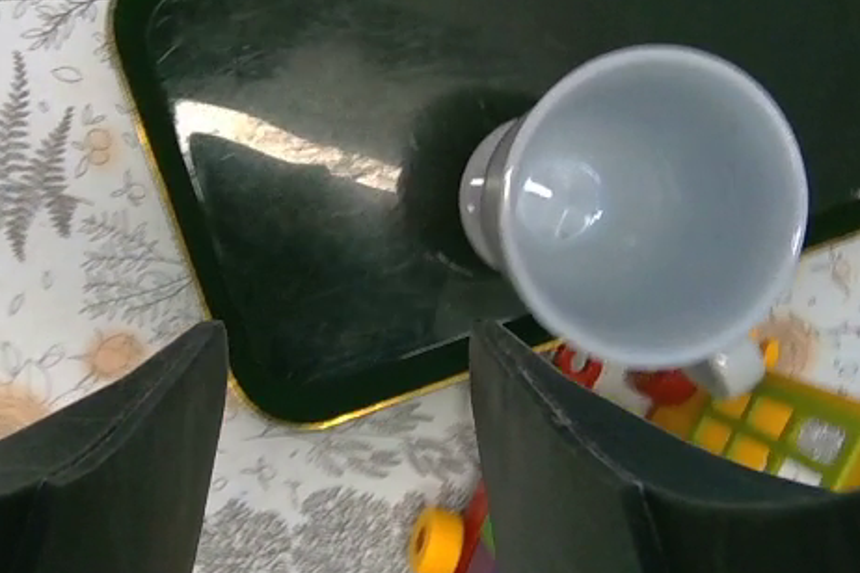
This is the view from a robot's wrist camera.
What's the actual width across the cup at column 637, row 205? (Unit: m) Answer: 0.085 m
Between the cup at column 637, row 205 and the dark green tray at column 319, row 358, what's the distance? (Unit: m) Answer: 0.131 m
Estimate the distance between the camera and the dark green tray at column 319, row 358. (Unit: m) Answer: 0.287 m
